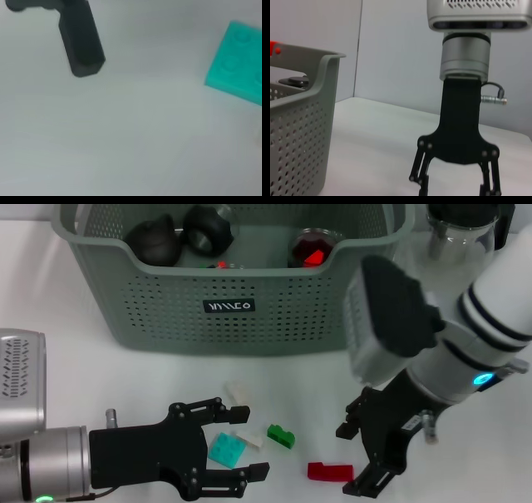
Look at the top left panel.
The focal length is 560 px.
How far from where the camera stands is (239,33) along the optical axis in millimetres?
266

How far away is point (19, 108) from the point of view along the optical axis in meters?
0.267

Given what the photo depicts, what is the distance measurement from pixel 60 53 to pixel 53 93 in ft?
0.071

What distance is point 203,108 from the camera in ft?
0.866

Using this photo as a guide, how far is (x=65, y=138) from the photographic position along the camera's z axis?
0.854ft

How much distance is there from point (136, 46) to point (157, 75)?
18 mm

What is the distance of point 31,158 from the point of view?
10.11 inches

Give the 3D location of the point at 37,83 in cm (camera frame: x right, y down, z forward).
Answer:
(-4.5, -0.7, 27.1)

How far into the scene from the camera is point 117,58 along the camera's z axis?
0.902 feet

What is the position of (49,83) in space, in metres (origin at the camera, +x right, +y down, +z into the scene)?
(-0.039, -0.007, 0.271)

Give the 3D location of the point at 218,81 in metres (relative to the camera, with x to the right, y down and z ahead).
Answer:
(0.040, -0.008, 0.261)

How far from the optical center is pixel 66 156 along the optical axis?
257mm

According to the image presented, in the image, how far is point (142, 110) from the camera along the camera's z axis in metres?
0.264

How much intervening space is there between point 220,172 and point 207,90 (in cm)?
3.9

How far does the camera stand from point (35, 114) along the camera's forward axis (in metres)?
0.265

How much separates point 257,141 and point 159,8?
82 mm

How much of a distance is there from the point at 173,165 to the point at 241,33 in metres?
0.069

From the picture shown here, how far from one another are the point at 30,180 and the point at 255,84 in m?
0.111
